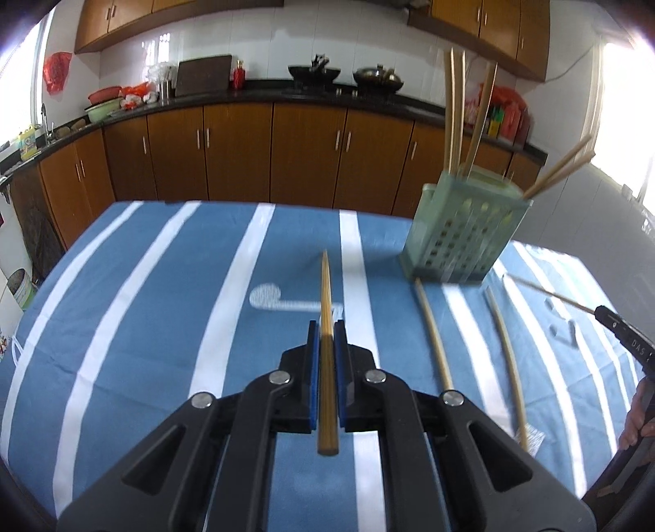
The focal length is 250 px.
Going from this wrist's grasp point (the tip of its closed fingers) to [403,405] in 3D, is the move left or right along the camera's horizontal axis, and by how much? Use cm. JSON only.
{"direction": "right", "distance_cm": 2.2}

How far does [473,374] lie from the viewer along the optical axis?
0.203 metres

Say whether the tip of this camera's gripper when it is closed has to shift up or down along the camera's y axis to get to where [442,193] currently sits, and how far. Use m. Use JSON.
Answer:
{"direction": "up", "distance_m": 0.107}

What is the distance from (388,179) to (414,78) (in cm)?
92.1

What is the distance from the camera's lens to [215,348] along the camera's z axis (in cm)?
19.6

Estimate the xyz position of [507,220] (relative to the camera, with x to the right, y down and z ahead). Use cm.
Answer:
(20.9, -5.5, 23.4)

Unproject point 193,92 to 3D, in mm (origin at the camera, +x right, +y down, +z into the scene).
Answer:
(-924, -1210, 1246)

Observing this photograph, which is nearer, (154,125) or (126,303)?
(126,303)

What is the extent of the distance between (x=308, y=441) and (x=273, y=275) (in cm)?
17.7

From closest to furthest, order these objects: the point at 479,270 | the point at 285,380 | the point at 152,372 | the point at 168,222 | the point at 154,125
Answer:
the point at 285,380
the point at 152,372
the point at 479,270
the point at 168,222
the point at 154,125

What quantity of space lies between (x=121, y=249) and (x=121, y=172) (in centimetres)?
144.3

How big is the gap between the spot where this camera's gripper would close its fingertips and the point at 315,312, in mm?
114

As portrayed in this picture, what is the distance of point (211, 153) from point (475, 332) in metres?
1.399

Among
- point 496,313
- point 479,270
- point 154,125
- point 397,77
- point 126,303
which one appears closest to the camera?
point 126,303

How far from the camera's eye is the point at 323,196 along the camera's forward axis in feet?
4.648

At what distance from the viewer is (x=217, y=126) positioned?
3.497 feet

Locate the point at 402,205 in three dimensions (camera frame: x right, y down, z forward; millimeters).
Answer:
(472, -385, 1489)

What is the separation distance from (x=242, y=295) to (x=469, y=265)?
0.271 m

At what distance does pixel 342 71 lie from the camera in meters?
1.347

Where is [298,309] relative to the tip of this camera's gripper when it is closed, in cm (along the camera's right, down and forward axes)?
(-2.8, 0.7, 11.4)

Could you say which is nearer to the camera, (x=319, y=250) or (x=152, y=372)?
(x=152, y=372)

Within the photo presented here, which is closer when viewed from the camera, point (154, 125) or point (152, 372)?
point (152, 372)

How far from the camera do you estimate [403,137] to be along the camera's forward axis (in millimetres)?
1197

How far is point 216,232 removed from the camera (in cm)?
32.0

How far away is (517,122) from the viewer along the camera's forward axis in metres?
1.203

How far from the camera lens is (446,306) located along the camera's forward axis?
0.888ft

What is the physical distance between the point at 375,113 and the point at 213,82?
3.699 feet
